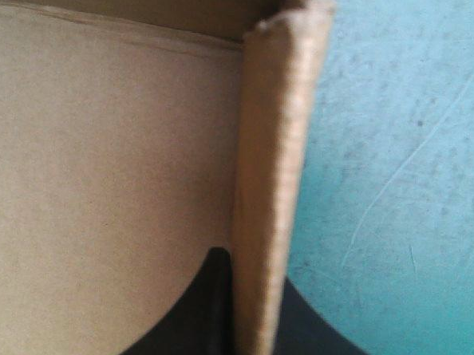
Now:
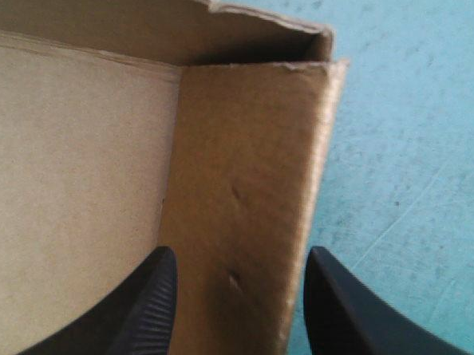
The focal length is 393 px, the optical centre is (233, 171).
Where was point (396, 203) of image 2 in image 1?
[419, 123]
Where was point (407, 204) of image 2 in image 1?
[433, 123]
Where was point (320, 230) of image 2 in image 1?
[325, 166]
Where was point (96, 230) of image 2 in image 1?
[58, 191]
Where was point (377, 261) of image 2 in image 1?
[399, 197]
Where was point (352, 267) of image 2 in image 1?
[367, 208]
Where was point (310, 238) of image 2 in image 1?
[314, 177]
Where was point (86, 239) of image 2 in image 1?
[48, 204]
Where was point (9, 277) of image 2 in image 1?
out of view
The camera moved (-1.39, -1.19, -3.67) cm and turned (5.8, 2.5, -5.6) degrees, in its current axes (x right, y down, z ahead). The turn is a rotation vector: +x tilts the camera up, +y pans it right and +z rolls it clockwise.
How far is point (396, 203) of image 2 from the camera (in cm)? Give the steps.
Same point in image 1: (419, 123)
Lens distortion: small
Corrected for the turn = (419, 123) rotated by (-5.8, -2.5, 5.6) degrees = (399, 181)
Shift in y = 181 − 203 = -22 px
Pixels from centre = 181 − 171 = 10 px
Depth = (focal length × move down − pixels from centre × move ahead) / shift = (393 × (-1.19) − 10 × (-3.67)) / (-22) = (-467.67 − (-36.7)) / (-22) = -430.97 / (-22) = 19.6 cm
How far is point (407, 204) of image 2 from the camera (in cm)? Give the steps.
Same point in image 1: (433, 123)
Lens distortion: small
Corrected for the turn = (433, 123) rotated by (-5.8, -2.5, 5.6) degrees = (413, 182)
Shift in y = 182 − 204 = -22 px
Pixels from centre = 182 − 171 = 11 px
Depth = (focal length × move down − pixels from centre × move ahead) / shift = (393 × (-1.19) − 11 × (-3.67)) / (-22) = (-467.67 − (-40.37)) / (-22) = -427.3 / (-22) = 19.4 cm
